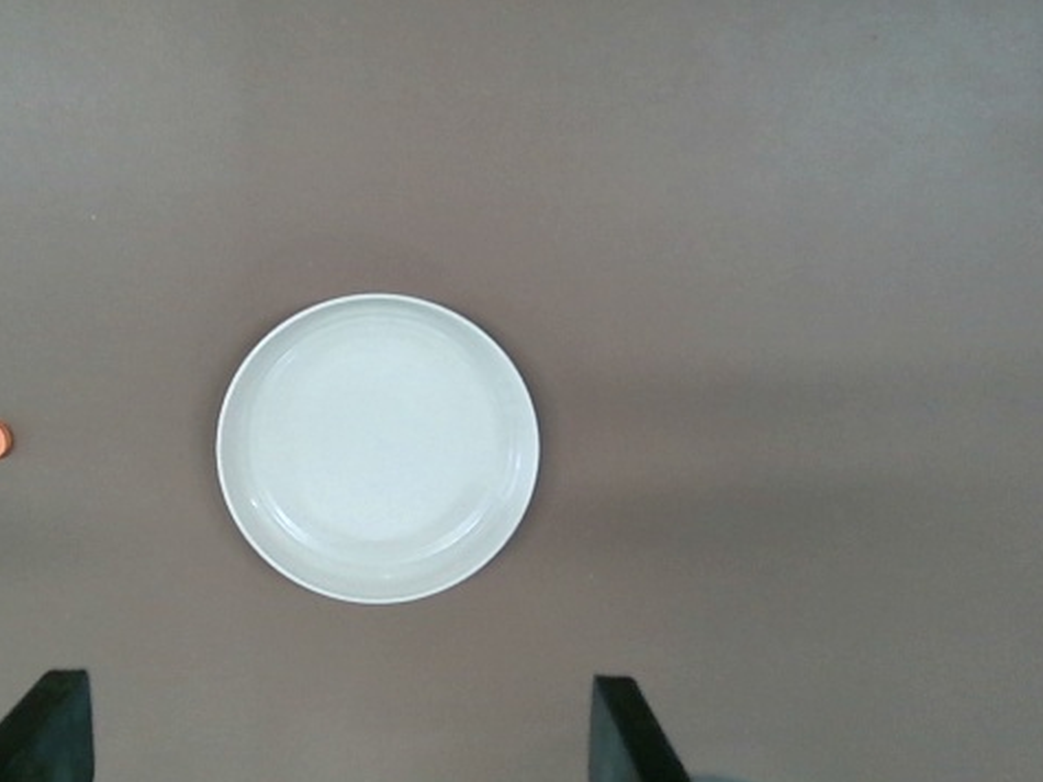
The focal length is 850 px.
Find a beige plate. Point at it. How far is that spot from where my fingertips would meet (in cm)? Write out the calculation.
Where the fingertips would meet: pixel (349, 695), depth ≈ 16.4 cm
Beige plate: pixel (380, 451), depth ≈ 54.4 cm
Ahead = object depth - fingertip depth = 54.4 - 16.4 = 38.0 cm
Right of the fingertips ≈ -0.5 cm
Down from the fingertips ≈ -1.8 cm
Straight-line distance = √(ahead² + right² + down²) = √(38.0² + (-0.5)² + (-1.8)²) = 38.0 cm
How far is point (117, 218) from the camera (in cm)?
51.4
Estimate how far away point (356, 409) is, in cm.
53.8
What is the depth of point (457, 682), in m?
0.582
